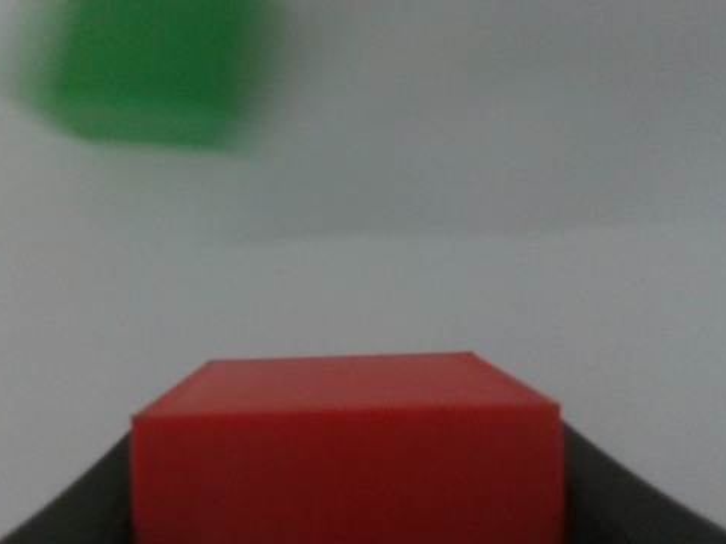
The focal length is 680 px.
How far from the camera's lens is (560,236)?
0.220 m

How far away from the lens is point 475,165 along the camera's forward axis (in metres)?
0.218

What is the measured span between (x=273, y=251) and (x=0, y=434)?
9.9 cm

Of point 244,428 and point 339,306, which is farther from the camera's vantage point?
point 339,306

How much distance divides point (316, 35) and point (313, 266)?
0.073 meters

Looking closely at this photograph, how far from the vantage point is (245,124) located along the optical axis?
0.697ft

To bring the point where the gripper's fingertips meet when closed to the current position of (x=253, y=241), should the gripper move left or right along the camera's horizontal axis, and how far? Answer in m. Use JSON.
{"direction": "left", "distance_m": 0.032}

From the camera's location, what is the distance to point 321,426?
0.103 meters

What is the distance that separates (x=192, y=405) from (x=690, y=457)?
0.173 m

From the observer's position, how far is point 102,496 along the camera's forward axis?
8.3 cm

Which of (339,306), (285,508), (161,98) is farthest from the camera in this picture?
(339,306)

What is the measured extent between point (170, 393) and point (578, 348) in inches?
4.97

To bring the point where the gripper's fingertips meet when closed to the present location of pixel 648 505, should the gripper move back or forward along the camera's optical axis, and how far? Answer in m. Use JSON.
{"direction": "back", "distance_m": 0.038}

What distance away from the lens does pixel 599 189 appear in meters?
0.221

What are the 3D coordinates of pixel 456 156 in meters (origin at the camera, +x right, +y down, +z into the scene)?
(0.029, -0.037, 0.218)

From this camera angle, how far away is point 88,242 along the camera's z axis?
20.7 cm

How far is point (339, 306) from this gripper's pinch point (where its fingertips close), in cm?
9.6

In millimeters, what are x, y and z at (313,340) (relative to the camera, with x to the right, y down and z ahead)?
(-15, 21, 211)

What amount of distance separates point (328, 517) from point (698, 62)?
0.648ft

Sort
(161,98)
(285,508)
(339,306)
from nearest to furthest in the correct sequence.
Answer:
1. (285,508)
2. (161,98)
3. (339,306)

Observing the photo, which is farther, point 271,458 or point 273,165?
point 273,165

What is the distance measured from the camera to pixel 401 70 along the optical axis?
8.57 inches

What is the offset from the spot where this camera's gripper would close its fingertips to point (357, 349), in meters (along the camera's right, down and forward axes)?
(0.000, -0.005, 0.093)

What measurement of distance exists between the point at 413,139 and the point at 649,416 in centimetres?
11.4

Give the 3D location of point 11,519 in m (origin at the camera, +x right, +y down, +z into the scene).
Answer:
(-0.106, 0.074, 0.201)

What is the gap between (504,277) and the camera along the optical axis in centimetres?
21.7

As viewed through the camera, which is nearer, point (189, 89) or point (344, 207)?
point (189, 89)
